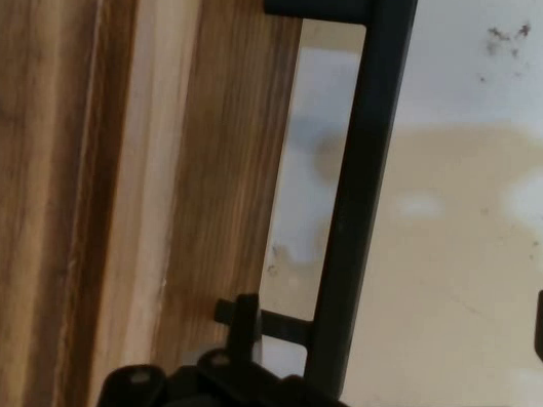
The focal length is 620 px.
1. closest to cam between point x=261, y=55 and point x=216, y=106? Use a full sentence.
In the comparison between point x=261, y=55 and point x=216, y=106, the closer to the camera is point x=216, y=106.
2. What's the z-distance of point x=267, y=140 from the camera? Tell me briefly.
Point x=267, y=140 appears at a camera distance of 28.2 centimetres.
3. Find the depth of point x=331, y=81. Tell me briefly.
The distance from the camera to point x=331, y=81 is 30.0 centimetres.
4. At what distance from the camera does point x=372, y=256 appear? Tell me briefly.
The picture puts point x=372, y=256 at a depth of 29.8 centimetres.
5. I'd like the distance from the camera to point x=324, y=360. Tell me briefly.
In camera coordinates, point x=324, y=360 has a depth of 24.0 centimetres.
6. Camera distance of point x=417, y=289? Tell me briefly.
Point x=417, y=289 appears at a camera distance of 29.2 centimetres.
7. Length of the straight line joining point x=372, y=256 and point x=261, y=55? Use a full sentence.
Measured point to point, point x=372, y=256 and point x=261, y=55 are 11.1 centimetres apart.
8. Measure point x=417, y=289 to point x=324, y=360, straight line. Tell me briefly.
The distance of point x=417, y=289 from point x=324, y=360 is about 7.4 centimetres.
